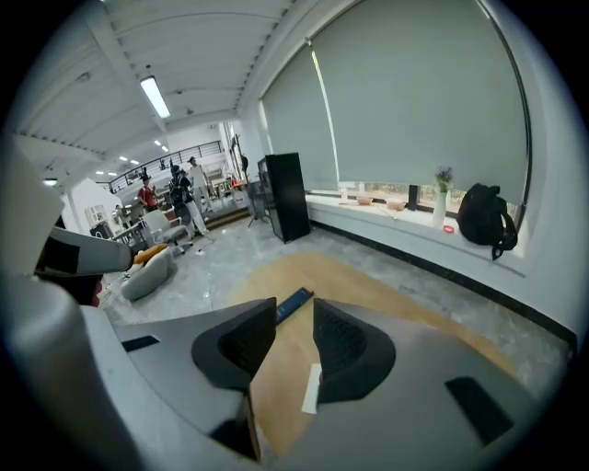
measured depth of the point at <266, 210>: 290 cm
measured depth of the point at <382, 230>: 111 cm
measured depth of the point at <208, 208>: 376 cm
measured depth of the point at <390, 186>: 112 cm
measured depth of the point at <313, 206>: 187 cm
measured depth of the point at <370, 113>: 91 cm
